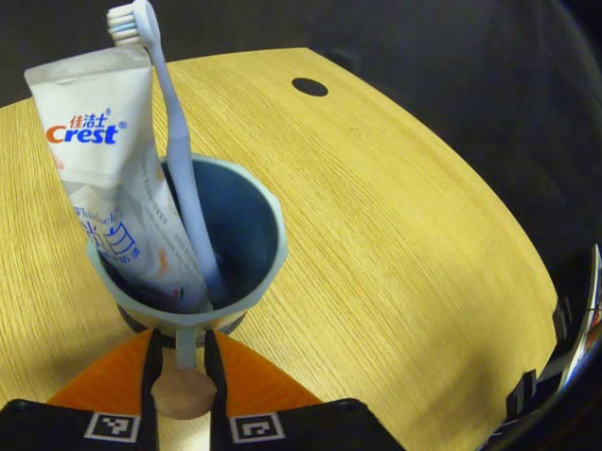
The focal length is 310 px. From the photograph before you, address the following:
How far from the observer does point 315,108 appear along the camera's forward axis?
451 millimetres

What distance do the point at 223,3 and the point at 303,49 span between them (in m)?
0.25

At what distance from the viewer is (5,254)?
177 millimetres

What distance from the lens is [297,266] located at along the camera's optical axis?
28.0 cm

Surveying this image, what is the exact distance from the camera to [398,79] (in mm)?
563

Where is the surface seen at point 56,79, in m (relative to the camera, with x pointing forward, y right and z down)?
(0.062, -0.073, -0.054)

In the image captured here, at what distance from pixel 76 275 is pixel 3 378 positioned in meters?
0.13

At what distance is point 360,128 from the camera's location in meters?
0.45

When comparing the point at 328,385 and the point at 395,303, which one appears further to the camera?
the point at 395,303

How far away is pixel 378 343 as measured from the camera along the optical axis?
26.5cm

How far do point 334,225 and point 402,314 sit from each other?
0.425ft

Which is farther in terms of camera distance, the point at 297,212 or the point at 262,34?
the point at 262,34

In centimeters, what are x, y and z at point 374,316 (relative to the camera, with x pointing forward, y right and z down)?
(27.9, 7.7, 9.7)

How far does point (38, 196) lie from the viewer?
22.2 centimetres

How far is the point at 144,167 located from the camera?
0.09 m

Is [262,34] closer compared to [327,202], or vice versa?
[327,202]

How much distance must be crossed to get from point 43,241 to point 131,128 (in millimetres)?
222

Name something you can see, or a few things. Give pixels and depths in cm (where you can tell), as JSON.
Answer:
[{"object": "blue cup", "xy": [239, 235], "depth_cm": 18.1}, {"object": "white toothpaste tube", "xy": [107, 160], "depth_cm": 7.8}, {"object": "pale blue toothbrush", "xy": [177, 123]}]
